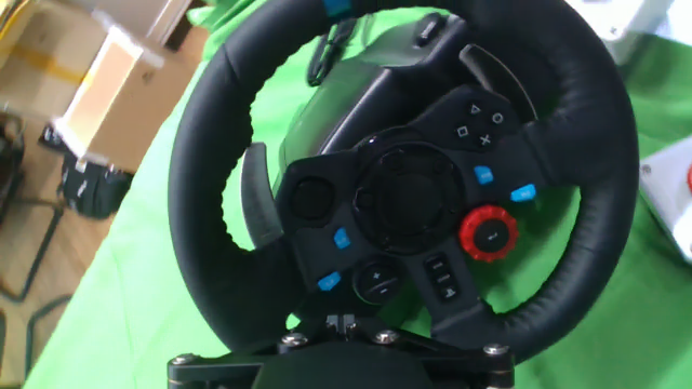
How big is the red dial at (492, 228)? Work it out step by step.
True size ≈ 3.5 cm
Opposite edges: (468, 253), (508, 213)
Size in the image = sqrt((508 - 468)^2 + (253 - 213)^2) = 57 px
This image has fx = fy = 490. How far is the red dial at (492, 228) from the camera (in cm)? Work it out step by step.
Depth = focal length * true size / size in the image = 490 * 3.5 / 57 = 30.1 cm
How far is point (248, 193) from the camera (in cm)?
31.4
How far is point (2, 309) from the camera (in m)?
2.81
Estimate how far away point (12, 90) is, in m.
1.66
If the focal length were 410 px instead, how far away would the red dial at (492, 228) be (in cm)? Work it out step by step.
Depth = focal length * true size / size in the image = 410 * 3.5 / 57 = 25.2 cm
